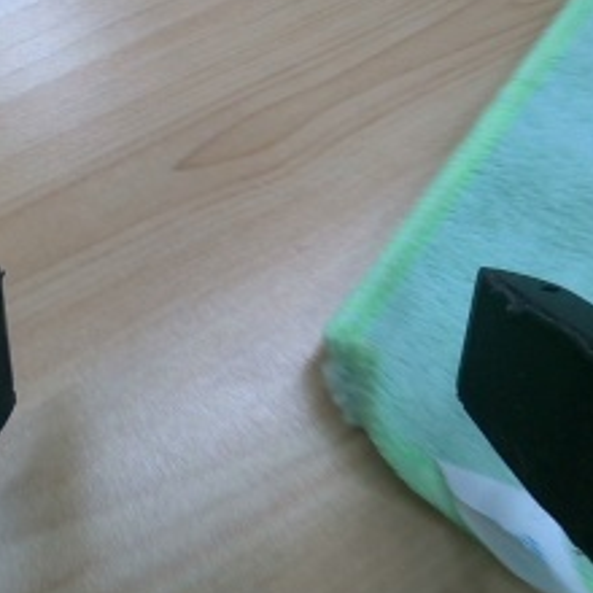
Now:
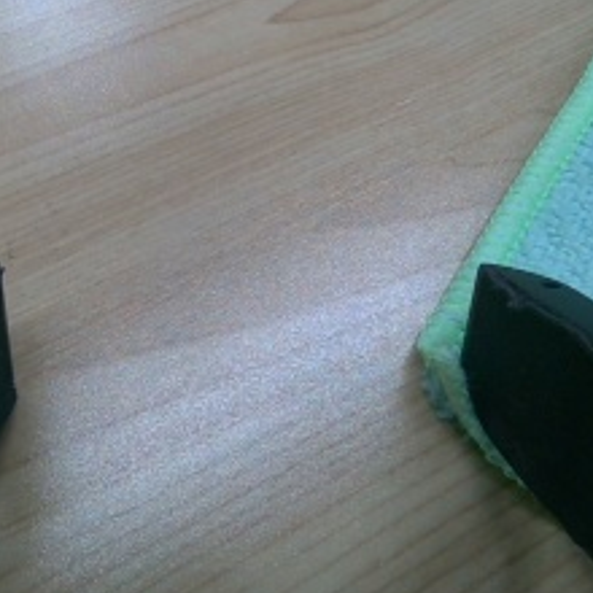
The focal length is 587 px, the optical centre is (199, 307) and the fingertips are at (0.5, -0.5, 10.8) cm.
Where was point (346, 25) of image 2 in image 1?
[246, 168]
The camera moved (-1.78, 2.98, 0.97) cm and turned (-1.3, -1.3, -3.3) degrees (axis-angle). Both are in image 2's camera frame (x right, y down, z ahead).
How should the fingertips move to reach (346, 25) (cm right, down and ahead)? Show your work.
Same point in image 1: (246, 168)
Lens distortion: small
With the camera's turn undone = (246, 168) rotated by (1.3, 1.3, 3.3) degrees = (268, 157)
Parallax in y = 157 - 25 = 132 px
Pixels from centre = 157 - 307 = -150 px
Depth = (focal length × move down - pixels from centre × move ahead) / parallax = (587 × 2.98 - (-150) × 0.97) / 132 = (1749.26 - (-145.5)) / 132 = 1894.76 / 132 = 14.4 cm
Right of the camera = (x - centre x) × depth / focal length = (346 - 199) × 14.4 / 587 = 3.6 cm
Down from the camera = (y - centre y) × depth / focal length = (25 - 307) × 14.4 / 587 = -6.9 cm
From the fingertips = (right, down, depth) - fingertips = (3.6, -6.9, 14.4) - (0.5, -0.5, 10.8) = (3.1, -6.4, 3.6) cm
Between the fingers? no
